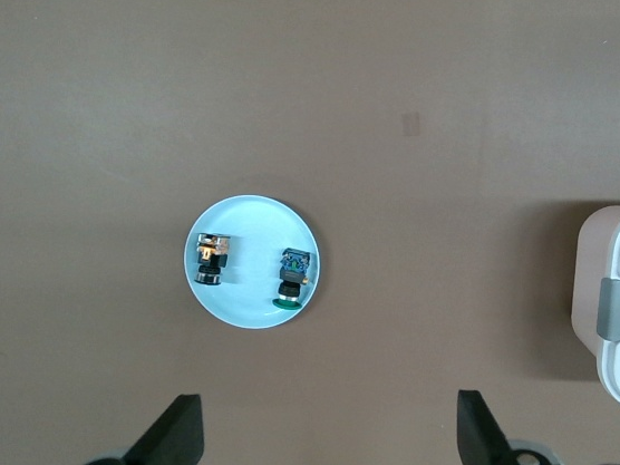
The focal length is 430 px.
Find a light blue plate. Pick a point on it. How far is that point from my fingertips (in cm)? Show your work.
Where the fingertips would meet: pixel (333, 402), depth ≈ 16.4 cm
Light blue plate: pixel (261, 225), depth ≈ 59.0 cm
Ahead = object depth − fingertip depth = 59.0 − 16.4 = 42.6 cm
Right of the fingertips ≈ -12.4 cm
Down from the fingertips ≈ -8.0 cm
Total distance = √(ahead² + right² + down²) = √(42.6² + (-12.4)² + (-8.0)²) = 45.1 cm
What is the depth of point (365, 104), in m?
0.560
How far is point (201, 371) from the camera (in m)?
0.628
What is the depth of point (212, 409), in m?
0.636
